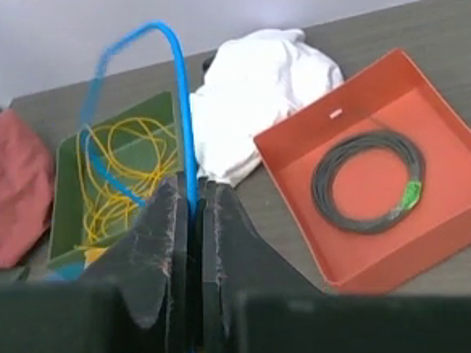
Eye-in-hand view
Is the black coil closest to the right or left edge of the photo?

Right.

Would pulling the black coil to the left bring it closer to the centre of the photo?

Yes.

